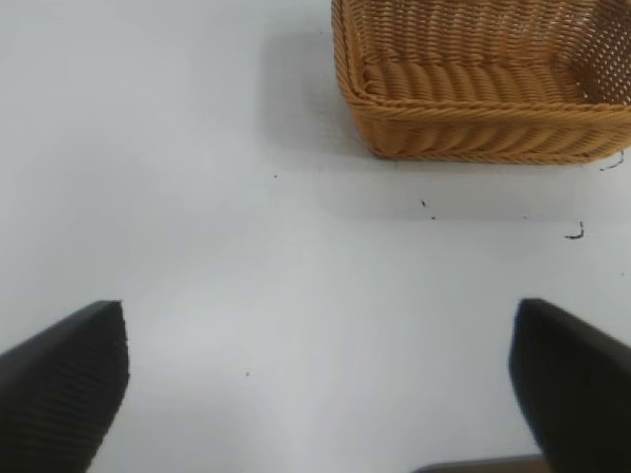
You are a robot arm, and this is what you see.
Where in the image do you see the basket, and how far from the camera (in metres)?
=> (488,127), 0.372 m
